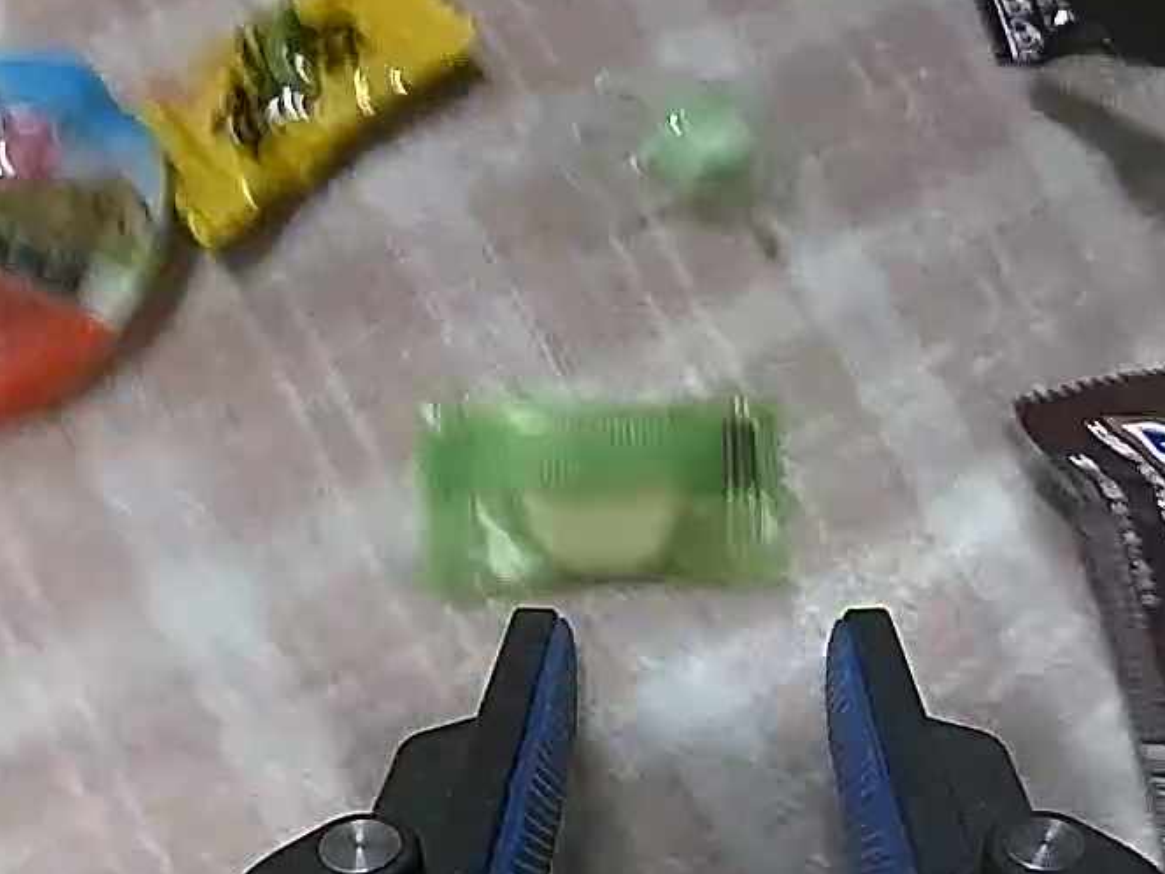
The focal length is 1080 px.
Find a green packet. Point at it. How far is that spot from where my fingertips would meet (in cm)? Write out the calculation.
Where the fingertips would meet: pixel (700, 642), depth: about 13.1 cm
Green packet: pixel (541, 492), depth: about 12.1 cm
Forward = object depth - fingertip depth = 12.1 - 13.1 = -1.0 cm
Right of the fingertips: about -1.8 cm
Down from the fingertips: about -2.0 cm
Straight-line distance = sqrt(forward^2 + right^2 + down^2) = sqrt((-1.0)^2 + (-1.8)^2 + (-2.0)^2) = 2.9 cm
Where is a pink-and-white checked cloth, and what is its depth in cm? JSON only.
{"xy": [141, 625], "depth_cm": 10.9}
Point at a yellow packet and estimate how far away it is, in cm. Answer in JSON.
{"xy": [365, 39], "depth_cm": 12.9}
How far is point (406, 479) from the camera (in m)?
0.118
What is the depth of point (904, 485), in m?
0.136
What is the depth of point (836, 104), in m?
0.149
